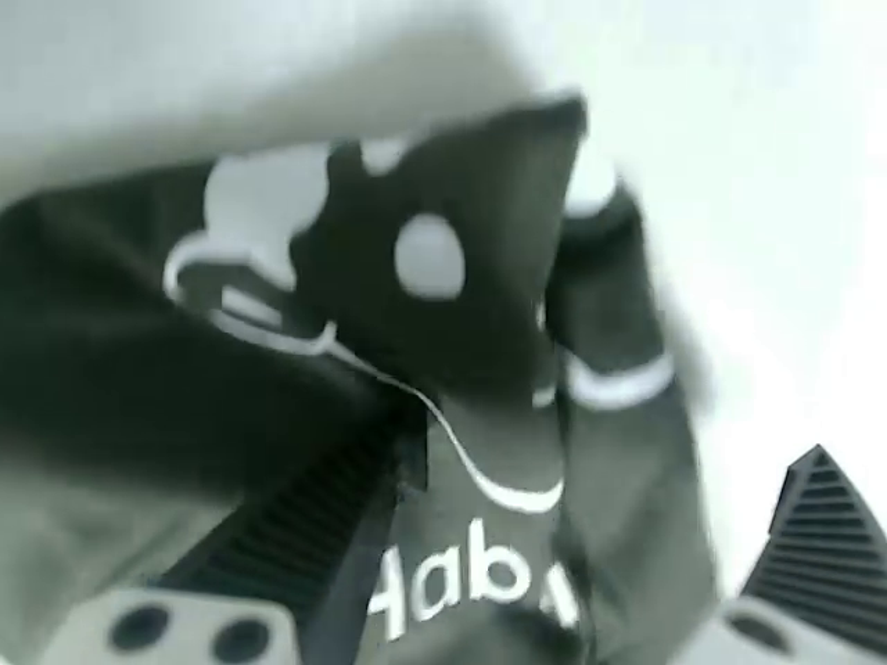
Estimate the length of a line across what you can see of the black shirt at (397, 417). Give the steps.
Actual size ≈ 11.0 cm
Edges: (73, 472), (673, 372)
Size in the image = √((673 − 73)² + (472 − 372)²) = 608 px
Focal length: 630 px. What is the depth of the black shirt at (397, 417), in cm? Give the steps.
Depth = focal length × actual size ÷ size in the image = 630 × 11.0 ÷ 608 = 11.4 cm
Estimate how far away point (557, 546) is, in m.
0.123
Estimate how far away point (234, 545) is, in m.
0.088
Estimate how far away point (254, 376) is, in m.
0.113
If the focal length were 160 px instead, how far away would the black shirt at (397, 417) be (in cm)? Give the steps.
Depth = focal length × actual size ÷ size in the image = 160 × 11.0 ÷ 608 = 2.9 cm
